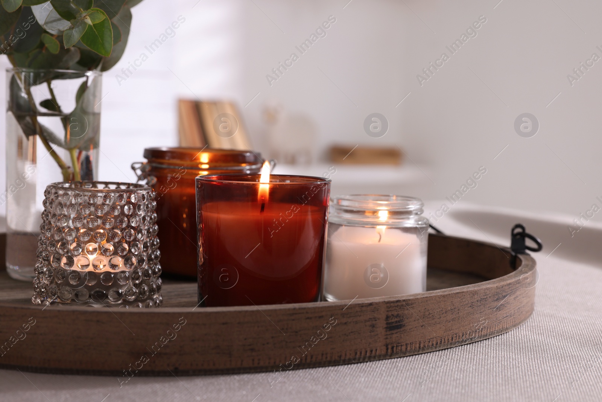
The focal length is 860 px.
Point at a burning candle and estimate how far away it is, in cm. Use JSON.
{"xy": [260, 238], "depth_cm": 54.3}
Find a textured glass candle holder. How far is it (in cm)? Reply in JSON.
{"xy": [99, 245], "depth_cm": 55.3}
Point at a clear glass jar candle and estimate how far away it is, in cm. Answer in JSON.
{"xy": [375, 246], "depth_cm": 60.2}
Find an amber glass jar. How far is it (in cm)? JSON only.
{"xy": [182, 196], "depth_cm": 65.6}
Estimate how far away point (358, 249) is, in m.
0.60
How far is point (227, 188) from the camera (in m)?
0.55
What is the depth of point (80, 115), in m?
0.64
